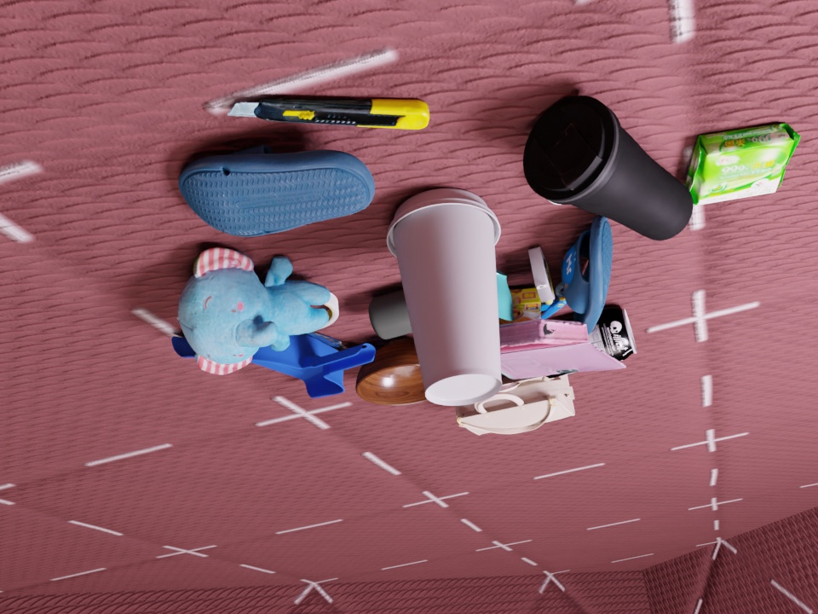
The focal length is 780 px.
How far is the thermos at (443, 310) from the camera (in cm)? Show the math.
Edges: (443, 188), (444, 406)
Real span across the line of sight ≈ 24.1 cm
Apparent span = √((444 - 443)² + (406 - 188)²) = 218 px
Depth = focal length × real span / apparent span = 780 × 24.1 / 218 = 86.2 cm
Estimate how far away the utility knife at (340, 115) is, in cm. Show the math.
Edges: (230, 108), (429, 115)
Real span across the line of sight ≈ 18.7 cm
Apparent span = √((429 - 230)² + (115 - 108)²) = 199 px
Depth = focal length × real span / apparent span = 780 × 18.7 / 199 = 73.3 cm
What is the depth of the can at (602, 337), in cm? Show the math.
Edges: (564, 313), (629, 357)
Real span across the line of sight ≈ 11.9 cm
Apparent span = √((629 - 564)² + (357 - 313)²) = 78 px
Depth = focal length × real span / apparent span = 780 × 11.9 / 78 = 119.0 cm
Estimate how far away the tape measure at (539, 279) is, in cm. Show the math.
Edges: (533, 247), (549, 304)
Real span across the line of sight ≈ 7.6 cm
Apparent span = √((549 - 533)² + (304 - 247)²) = 59 px
Depth = focal length × real span / apparent span = 780 × 7.6 / 59 = 100.5 cm
